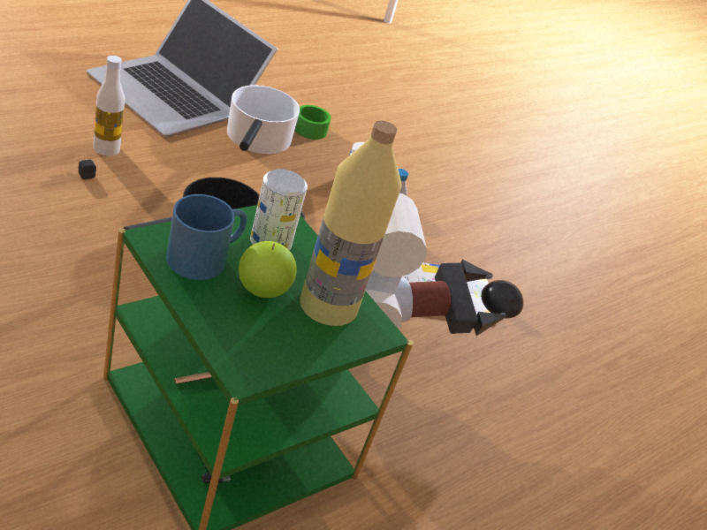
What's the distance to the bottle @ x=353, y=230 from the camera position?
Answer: 1.14 m
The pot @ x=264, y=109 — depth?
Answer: 2.25 m
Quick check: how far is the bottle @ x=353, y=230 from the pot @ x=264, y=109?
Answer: 1.19 m
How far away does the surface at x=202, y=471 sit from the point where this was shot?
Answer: 1.38 m
